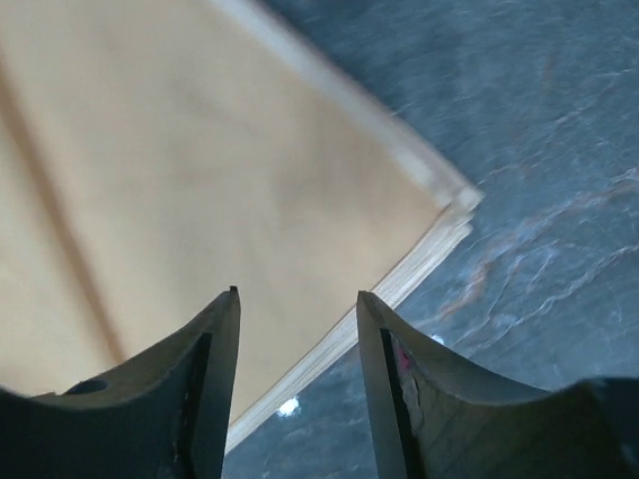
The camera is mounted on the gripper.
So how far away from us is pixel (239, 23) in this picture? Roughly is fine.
~6 inches.
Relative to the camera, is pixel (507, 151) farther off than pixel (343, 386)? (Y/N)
N.
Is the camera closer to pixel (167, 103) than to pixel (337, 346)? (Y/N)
Y.
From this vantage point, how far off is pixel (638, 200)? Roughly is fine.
~7 inches.
